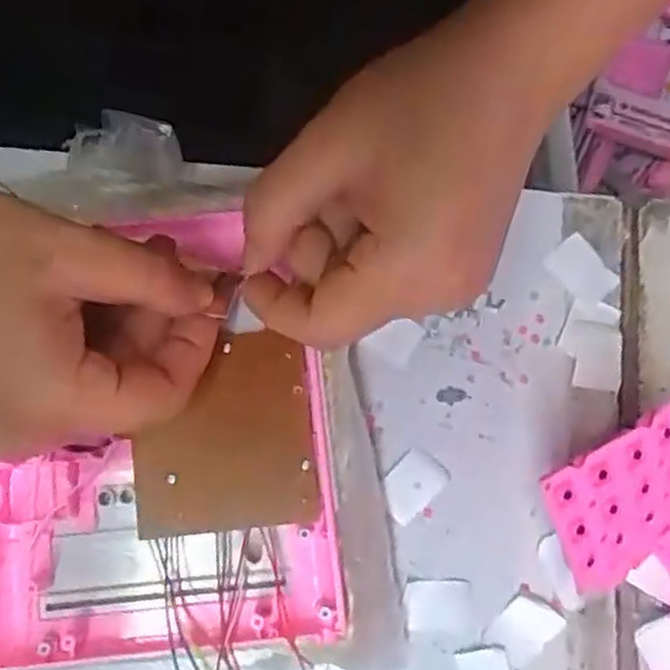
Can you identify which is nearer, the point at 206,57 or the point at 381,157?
the point at 381,157

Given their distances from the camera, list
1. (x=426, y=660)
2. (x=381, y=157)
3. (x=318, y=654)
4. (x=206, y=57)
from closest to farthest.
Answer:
(x=381, y=157), (x=318, y=654), (x=426, y=660), (x=206, y=57)

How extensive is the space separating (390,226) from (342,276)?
24 millimetres

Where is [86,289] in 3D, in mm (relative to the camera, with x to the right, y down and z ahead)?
(-76, -14, 225)

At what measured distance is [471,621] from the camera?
0.32m

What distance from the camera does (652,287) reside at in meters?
0.34

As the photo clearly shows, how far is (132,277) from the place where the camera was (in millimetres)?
235

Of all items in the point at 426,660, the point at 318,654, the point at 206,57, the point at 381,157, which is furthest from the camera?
the point at 206,57

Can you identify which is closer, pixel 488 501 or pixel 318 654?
pixel 318 654

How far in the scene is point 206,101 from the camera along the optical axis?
1.796 feet

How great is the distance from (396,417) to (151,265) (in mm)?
138

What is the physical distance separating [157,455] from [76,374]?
0.251 ft

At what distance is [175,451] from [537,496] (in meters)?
0.15

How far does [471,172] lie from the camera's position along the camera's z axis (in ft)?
0.78

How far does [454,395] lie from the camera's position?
1.095 feet

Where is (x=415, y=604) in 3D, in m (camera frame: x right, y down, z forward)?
(0.033, 0.111, 0.316)

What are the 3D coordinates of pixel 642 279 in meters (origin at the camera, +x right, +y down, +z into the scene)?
(0.130, -0.023, 0.337)

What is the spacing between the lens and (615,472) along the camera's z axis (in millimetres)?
264

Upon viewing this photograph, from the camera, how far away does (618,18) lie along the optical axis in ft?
0.88

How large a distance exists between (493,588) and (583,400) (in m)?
0.09

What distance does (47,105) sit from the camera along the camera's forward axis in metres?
0.50

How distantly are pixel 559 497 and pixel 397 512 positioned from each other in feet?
0.27

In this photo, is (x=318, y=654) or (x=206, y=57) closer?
(x=318, y=654)
